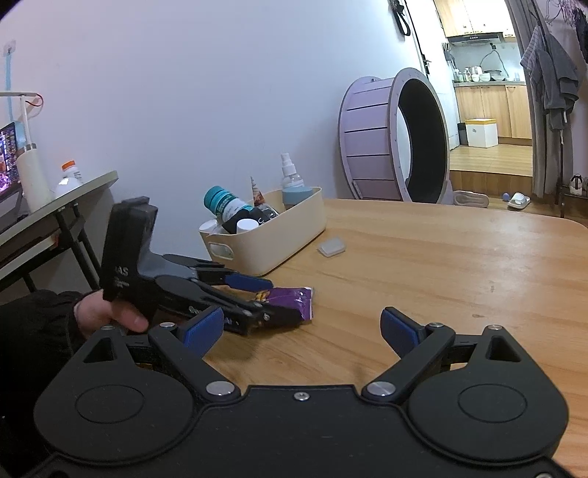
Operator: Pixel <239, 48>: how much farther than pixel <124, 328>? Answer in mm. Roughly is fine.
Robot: 677
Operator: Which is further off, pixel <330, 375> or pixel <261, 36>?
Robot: pixel <261, 36>
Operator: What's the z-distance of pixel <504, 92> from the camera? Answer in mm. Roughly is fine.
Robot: 2152
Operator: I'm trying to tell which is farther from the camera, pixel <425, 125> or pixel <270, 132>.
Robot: pixel <425, 125>
